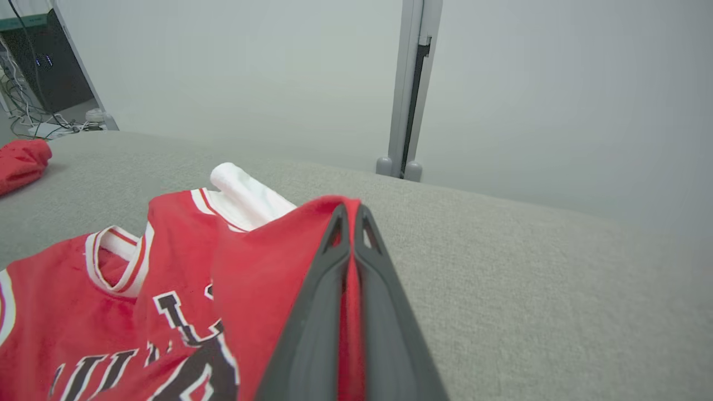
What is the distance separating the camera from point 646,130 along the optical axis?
17.52 inches

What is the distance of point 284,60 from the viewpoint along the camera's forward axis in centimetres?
60.1

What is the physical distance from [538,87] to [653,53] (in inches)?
6.31

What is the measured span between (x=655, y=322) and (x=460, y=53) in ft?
1.512

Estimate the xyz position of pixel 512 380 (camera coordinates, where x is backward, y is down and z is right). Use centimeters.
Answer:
(-16.7, 11.5, 10.0)

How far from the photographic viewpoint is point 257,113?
2.304 ft

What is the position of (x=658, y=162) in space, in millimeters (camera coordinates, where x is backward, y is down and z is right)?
(-462, -63, 546)

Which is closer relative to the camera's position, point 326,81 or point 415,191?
point 415,191

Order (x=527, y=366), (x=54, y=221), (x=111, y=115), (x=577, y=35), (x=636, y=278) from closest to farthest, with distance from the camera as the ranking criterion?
(x=527, y=366)
(x=636, y=278)
(x=54, y=221)
(x=577, y=35)
(x=111, y=115)

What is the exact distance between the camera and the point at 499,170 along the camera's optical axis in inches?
22.75

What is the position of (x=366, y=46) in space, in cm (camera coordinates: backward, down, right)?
(-53.1, -29.8, 2.2)

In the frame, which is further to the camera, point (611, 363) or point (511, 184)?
point (511, 184)

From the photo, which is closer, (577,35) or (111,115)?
(577,35)

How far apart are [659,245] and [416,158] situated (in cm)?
42.4

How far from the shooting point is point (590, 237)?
28.1cm

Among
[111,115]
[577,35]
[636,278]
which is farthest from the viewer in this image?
[111,115]

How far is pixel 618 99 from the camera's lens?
0.438 m

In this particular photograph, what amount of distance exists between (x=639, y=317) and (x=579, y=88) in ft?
1.329

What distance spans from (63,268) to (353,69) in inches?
20.98

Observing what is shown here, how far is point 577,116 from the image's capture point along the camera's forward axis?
0.474 metres

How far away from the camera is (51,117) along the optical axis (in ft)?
5.011

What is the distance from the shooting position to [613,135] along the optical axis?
1.535 ft

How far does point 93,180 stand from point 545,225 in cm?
55.3
